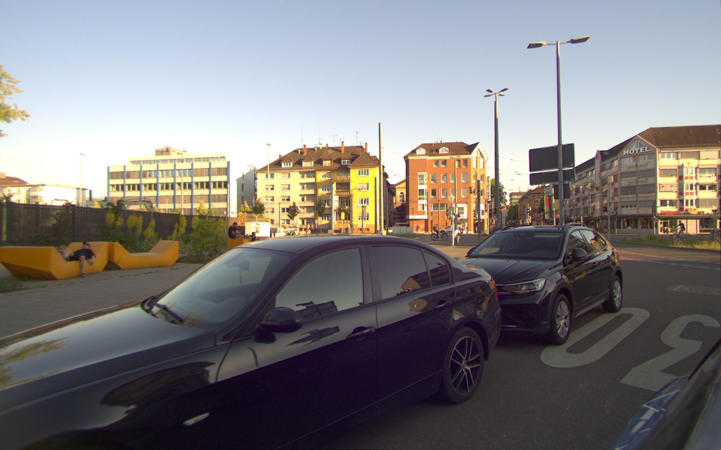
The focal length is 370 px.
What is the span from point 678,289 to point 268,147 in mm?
36496

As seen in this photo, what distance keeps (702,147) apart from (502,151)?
63393mm

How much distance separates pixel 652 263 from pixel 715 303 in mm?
9181

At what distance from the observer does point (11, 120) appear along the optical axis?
24339 mm

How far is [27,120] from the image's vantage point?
25156 millimetres

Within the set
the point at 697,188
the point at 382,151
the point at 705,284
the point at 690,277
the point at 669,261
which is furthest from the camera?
the point at 697,188

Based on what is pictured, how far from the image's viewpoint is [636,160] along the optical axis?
252 feet

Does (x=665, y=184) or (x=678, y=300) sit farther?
(x=665, y=184)

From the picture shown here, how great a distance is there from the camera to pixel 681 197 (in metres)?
73.0

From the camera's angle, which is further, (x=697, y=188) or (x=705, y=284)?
(x=697, y=188)

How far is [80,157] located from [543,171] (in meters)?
49.8

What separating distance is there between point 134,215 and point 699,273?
76.0ft

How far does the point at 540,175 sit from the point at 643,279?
6935mm

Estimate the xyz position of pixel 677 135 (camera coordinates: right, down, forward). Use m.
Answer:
(64.76, -16.40, 74.95)

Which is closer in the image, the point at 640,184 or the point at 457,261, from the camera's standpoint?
the point at 457,261

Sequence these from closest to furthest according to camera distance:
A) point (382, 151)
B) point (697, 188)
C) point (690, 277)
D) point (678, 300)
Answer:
point (678, 300)
point (690, 277)
point (382, 151)
point (697, 188)

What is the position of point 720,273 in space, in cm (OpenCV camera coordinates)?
(1075, 151, 1099)

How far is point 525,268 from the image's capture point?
4.80 meters

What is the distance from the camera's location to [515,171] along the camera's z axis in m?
35.9

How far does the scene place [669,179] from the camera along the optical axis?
7331cm

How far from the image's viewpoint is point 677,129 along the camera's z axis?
77.1 metres

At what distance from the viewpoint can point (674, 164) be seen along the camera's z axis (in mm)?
72892

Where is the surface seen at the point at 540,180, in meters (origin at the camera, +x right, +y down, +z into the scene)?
(7.90, -1.66, 15.96)
